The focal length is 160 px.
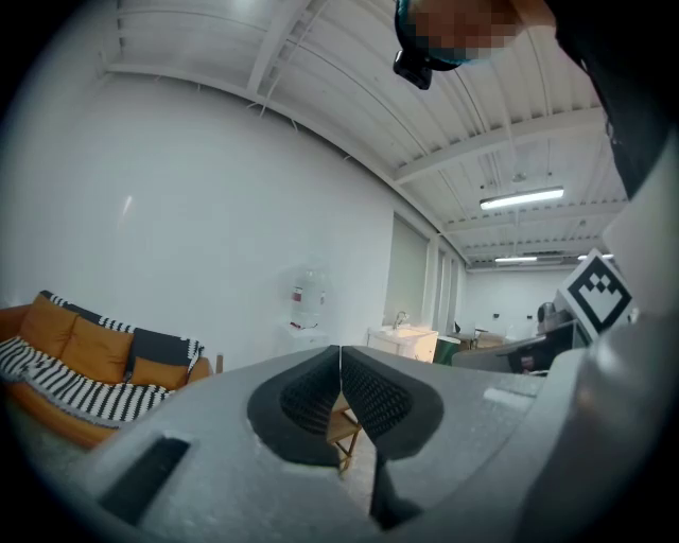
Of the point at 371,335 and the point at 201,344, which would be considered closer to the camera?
the point at 201,344

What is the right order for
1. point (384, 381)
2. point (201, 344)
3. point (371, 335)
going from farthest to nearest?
point (371, 335)
point (201, 344)
point (384, 381)

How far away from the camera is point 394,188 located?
2154 mm

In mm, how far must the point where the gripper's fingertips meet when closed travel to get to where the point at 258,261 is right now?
1233

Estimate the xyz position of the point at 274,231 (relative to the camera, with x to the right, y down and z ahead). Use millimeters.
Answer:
(-536, -304, 1240)

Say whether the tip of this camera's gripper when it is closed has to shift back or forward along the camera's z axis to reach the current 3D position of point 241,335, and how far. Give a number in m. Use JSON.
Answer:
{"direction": "forward", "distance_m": 0.940}

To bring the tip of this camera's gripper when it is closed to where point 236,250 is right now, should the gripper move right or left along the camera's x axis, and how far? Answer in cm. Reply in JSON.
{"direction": "left", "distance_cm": 77.6}

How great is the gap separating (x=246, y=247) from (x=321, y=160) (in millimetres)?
1222

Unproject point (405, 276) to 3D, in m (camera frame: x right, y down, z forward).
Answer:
(1.156, 0.131, 2.694)

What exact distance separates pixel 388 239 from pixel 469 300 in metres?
4.56

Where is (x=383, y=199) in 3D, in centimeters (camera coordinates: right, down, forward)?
(62.3, -98.8, 214.8)

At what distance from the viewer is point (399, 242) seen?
8.585 feet

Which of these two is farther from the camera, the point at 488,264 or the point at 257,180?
the point at 488,264

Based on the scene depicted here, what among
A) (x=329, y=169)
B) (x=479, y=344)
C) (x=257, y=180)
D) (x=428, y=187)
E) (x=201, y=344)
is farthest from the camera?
(x=479, y=344)

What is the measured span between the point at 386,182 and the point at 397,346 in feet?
7.39

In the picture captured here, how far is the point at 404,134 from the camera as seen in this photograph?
142.9 centimetres

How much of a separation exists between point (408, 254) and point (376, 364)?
302.7 cm

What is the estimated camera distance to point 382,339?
1662mm

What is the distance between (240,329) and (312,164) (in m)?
1.65

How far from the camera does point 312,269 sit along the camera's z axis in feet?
3.92

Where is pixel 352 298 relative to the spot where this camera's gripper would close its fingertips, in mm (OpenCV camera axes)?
(130, 267, 1592)

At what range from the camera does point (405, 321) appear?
7.578 feet

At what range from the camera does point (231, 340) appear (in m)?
1.00

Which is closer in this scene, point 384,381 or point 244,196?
point 384,381

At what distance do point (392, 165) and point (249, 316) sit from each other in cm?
247.7

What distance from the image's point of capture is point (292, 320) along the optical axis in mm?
1160

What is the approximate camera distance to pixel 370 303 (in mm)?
1875
